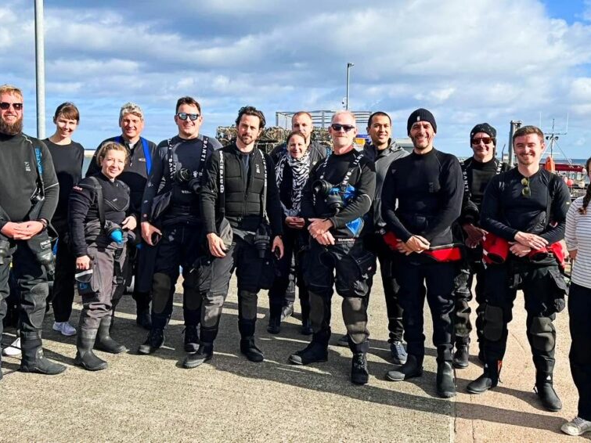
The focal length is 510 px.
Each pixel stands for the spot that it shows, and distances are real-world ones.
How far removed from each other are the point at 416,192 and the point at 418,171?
0.16 metres

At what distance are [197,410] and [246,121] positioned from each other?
2.29 meters

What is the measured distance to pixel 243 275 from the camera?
14.4 feet

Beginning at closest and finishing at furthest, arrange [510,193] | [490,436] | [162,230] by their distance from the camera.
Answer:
[490,436] < [510,193] < [162,230]

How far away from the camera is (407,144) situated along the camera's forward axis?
95.4ft

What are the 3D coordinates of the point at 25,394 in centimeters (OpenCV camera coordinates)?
(-189, 121, 361)

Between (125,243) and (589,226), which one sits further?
(125,243)

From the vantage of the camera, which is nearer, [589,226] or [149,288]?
[589,226]

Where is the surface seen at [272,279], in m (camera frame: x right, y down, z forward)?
(-0.20, 0.51, 4.51)

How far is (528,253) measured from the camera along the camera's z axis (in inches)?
143

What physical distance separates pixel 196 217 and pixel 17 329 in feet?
6.97

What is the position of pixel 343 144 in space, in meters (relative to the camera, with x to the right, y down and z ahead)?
(0.39, -0.63, 4.22)

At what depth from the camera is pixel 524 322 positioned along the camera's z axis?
18.3 feet

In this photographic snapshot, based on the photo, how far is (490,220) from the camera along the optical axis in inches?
149

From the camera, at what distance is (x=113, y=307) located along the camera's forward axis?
451cm

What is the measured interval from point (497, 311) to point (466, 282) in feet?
1.70

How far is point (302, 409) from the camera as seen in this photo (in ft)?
11.4

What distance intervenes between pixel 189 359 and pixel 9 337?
181 centimetres

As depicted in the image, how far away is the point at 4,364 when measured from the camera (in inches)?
164

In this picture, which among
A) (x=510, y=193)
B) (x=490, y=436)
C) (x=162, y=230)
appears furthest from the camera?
(x=162, y=230)

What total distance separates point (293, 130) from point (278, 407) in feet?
8.79

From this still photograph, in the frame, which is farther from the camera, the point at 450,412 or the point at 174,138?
the point at 174,138

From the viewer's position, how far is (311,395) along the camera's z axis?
3718mm
